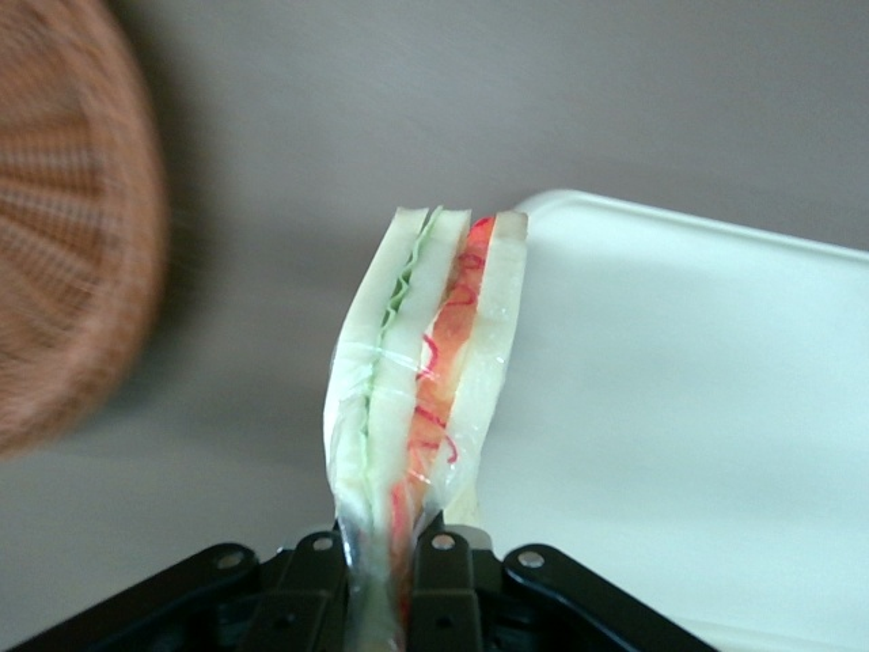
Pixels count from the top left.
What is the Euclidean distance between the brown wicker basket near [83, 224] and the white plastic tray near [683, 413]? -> about 33.0 cm
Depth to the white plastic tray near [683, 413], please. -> about 29.5 cm
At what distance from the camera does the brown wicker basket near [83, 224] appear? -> about 25.7 cm
